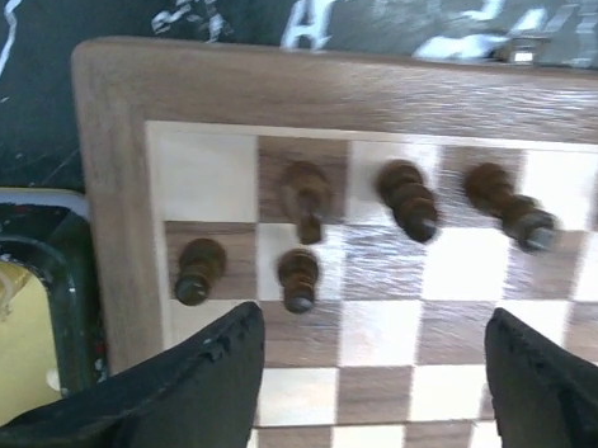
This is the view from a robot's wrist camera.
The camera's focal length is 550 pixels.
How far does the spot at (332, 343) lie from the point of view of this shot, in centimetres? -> 21.0 cm
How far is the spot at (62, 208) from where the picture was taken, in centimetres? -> 20.2 cm
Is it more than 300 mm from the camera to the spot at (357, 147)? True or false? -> false
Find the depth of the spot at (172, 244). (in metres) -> 0.195 m
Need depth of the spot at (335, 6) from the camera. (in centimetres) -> 19.1 cm
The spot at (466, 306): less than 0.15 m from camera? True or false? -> false
